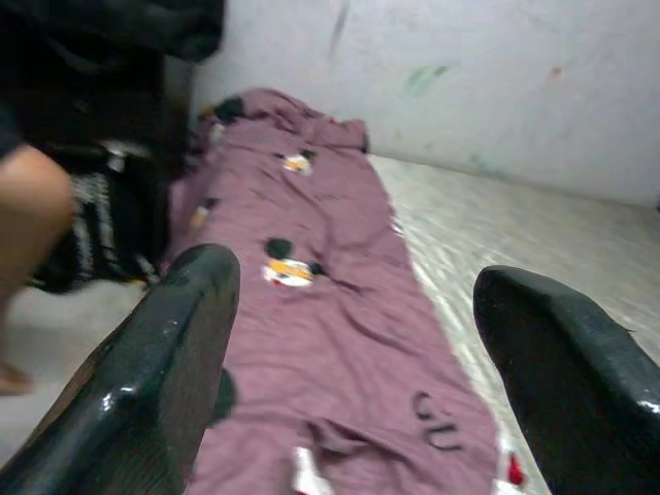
Compare the depth of the blanket at (340, 340) and point (206, 392). Which is farther?
Answer:
the blanket at (340, 340)
Looking at this photo, what's the depth of point (342, 394)? Measure in cm. A rough figure will do.
Answer:
~53 cm
Is distance camera to point (22, 149) smaller than 40 cm? (Y/N)
Answer:
N
Tell me the distance from the viewpoint to point (416, 275). Measure in cm. A rough figure will do.
Answer:
~80 cm
For this image, determine the depth of point (523, 386). Measure in cm. A rough figure will do.
Answer:
~8 cm
Farther one, point (336, 239) or point (458, 343)?
Answer:
point (336, 239)
What is the direct line distance between point (523, 386) and the blanket at (340, 340)? Measure in cm. A rough figure will do.
Answer:
~53 cm
